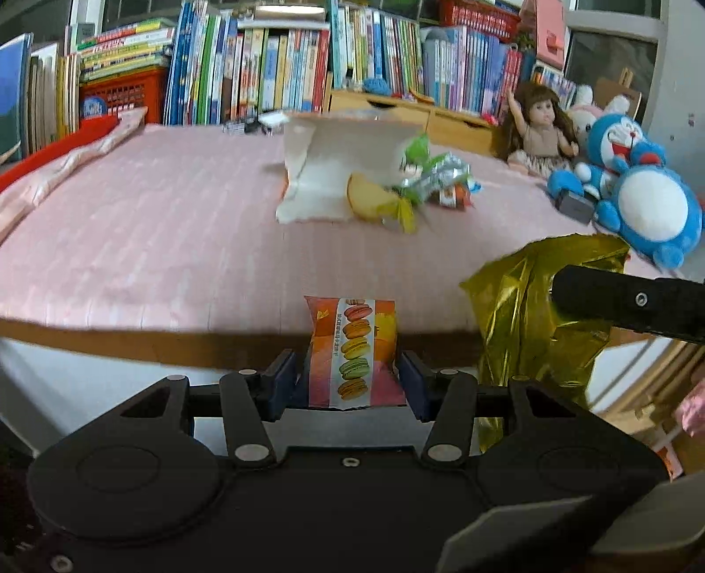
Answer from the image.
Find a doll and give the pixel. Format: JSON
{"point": [541, 128]}

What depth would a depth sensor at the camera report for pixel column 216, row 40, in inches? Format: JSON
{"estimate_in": 21.0}

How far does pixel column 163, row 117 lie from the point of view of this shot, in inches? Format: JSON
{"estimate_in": 23.1}

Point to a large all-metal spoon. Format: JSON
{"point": null}

